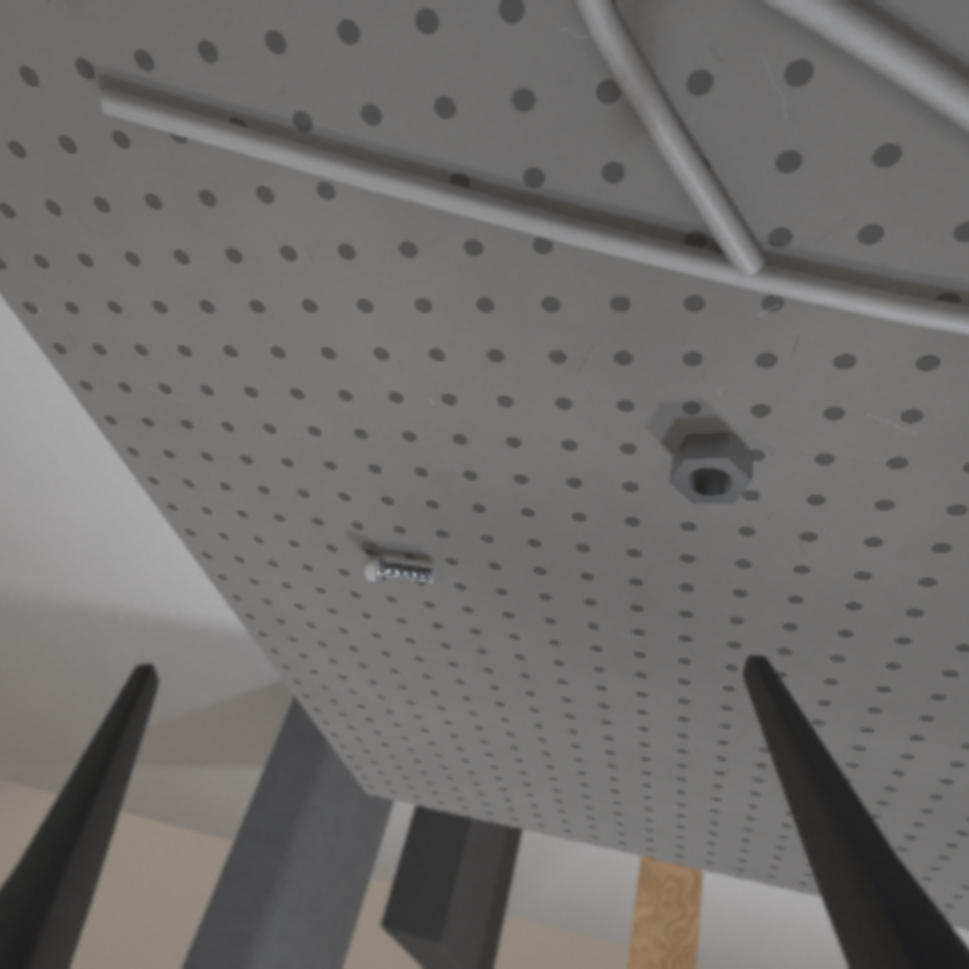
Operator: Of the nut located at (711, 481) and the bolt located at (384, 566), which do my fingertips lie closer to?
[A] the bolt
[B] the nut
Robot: [B] the nut
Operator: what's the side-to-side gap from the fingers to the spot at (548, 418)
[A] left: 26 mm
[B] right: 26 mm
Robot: [B] right: 26 mm
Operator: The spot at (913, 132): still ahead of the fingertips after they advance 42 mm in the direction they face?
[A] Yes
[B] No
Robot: [A] Yes
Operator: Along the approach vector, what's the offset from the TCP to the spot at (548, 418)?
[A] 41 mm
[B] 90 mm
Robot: [B] 90 mm
